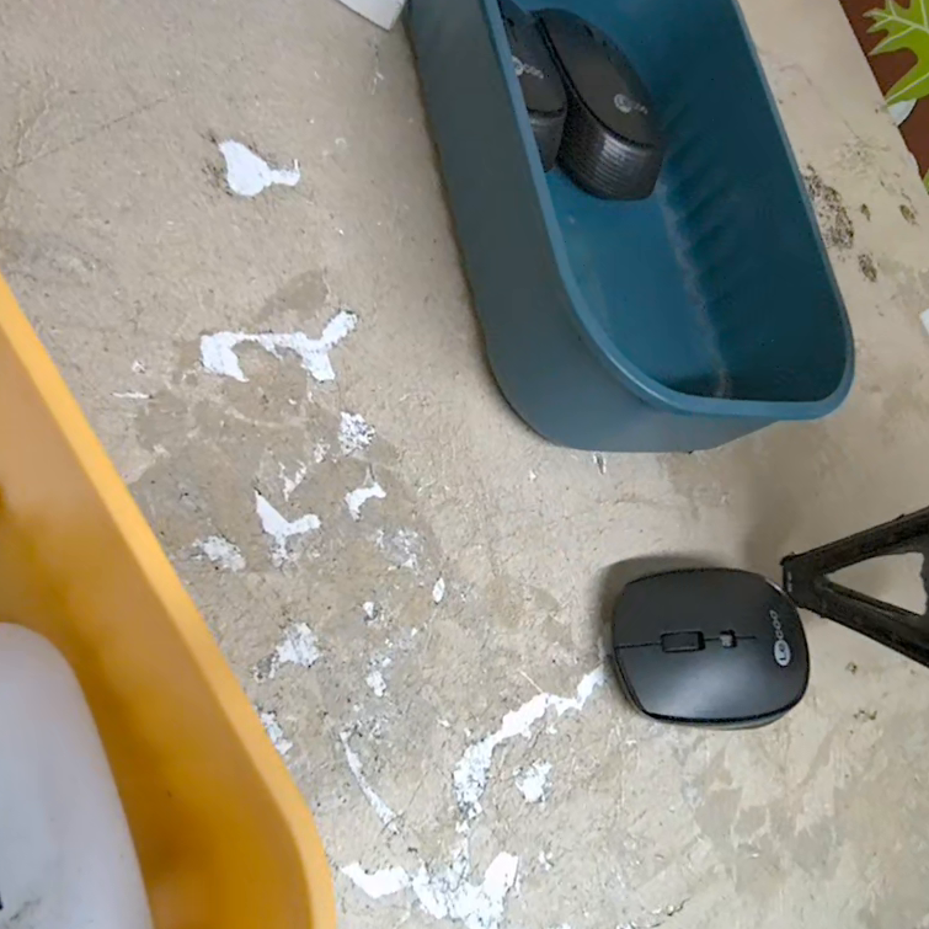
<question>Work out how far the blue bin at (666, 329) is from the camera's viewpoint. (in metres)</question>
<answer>0.395 m</answer>
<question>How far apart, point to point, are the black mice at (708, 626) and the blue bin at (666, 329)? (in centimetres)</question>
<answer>14.9 cm</answer>
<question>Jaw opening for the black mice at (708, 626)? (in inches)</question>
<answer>2.3 in</answer>
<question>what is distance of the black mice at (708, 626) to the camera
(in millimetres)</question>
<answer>315 mm</answer>
